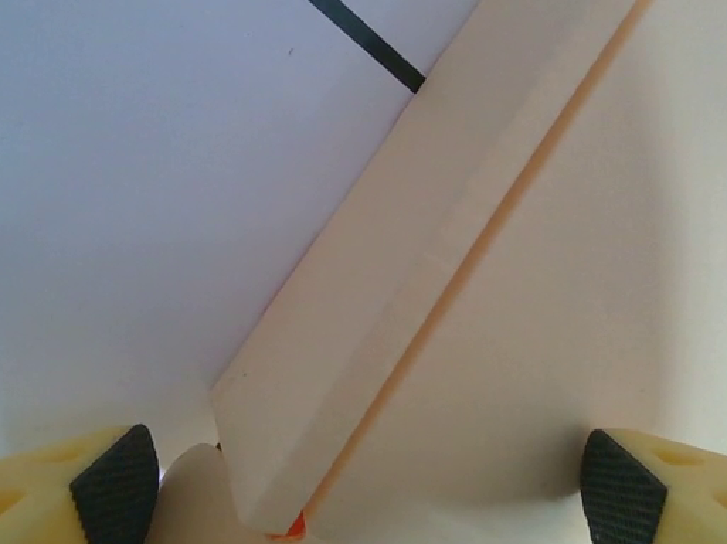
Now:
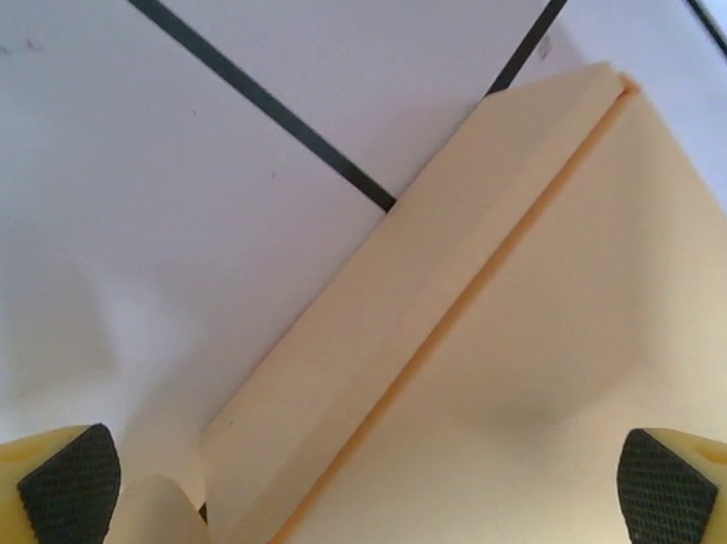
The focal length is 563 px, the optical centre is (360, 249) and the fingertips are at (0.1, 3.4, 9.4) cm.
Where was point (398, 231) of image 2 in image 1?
[431, 115]
